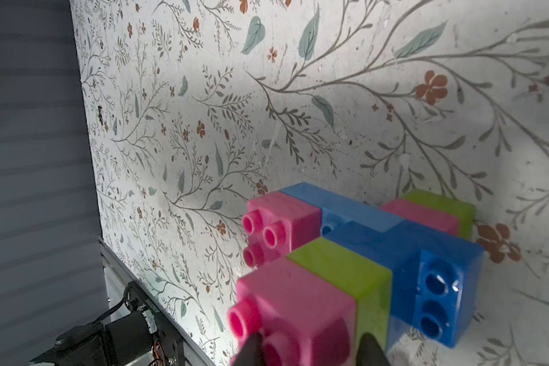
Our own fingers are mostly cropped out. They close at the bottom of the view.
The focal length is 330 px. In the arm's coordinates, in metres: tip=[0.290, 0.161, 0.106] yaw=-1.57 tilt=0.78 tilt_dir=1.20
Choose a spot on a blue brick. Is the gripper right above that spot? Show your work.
Blue brick: pixel (308, 196)
Going straight down, the gripper lands at: (318, 351)
Offset right in the image ~ -0.054 m
Offset up in the image ~ 0.020 m
Image right, in the arm's axes = (cos(yaw), sin(yaw)) = (cos(-1.57), sin(-1.57)) = (0.001, -1.000)
Image up, in the arm's axes = (-sin(yaw), cos(yaw)) = (1.000, 0.001)
Move = offset right * image right + offset up * image up = -0.054 * (0.001, -1.000) + 0.020 * (1.000, 0.001) = (0.020, 0.054) m
Goal = tip + move = (0.290, 0.161) + (0.020, 0.054) = (0.310, 0.215) m
Length of the move = sqrt(0.020**2 + 0.054**2) = 0.058 m
Lined up (within 0.02 m)? 0.058 >= 0.02, so no
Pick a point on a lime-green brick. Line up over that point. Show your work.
Lime-green brick: pixel (331, 261)
Going straight down, the gripper lands at: (318, 351)
Offset right in the image ~ -0.010 m (as if seen from straight overhead; perspective puts the point's pixel right of the landing spot)
Offset up in the image ~ 0.016 m
Image right, in the arm's axes = (cos(yaw), sin(yaw)) = (cos(-1.57), sin(-1.57)) = (0.001, -1.000)
Image up, in the arm's axes = (-sin(yaw), cos(yaw)) = (1.000, 0.001)
Move = offset right * image right + offset up * image up = -0.010 * (0.001, -1.000) + 0.016 * (1.000, 0.001) = (0.016, 0.010) m
Goal = tip + move = (0.290, 0.161) + (0.016, 0.010) = (0.306, 0.171) m
Length of the move = sqrt(0.016**2 + 0.010**2) = 0.019 m
Lined up before the move (within 0.02 m)? 0.019 < 0.02, so yes
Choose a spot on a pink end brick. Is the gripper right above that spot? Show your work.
Pink end brick: pixel (288, 307)
Going straight down, the gripper lands at: (318, 351)
Offset right in the image ~ -0.005 m
Offset up in the image ~ 0.014 m
Image right, in the arm's axes = (cos(yaw), sin(yaw)) = (cos(-1.57), sin(-1.57)) = (0.001, -1.000)
Image up, in the arm's axes = (-sin(yaw), cos(yaw)) = (1.000, 0.001)
Move = offset right * image right + offset up * image up = -0.005 * (0.001, -1.000) + 0.014 * (1.000, 0.001) = (0.014, 0.005) m
Goal = tip + move = (0.290, 0.161) + (0.014, 0.005) = (0.304, 0.166) m
Length of the move = sqrt(0.014**2 + 0.005**2) = 0.015 m
Lined up (within 0.02 m)? 0.015 < 0.02, so yes
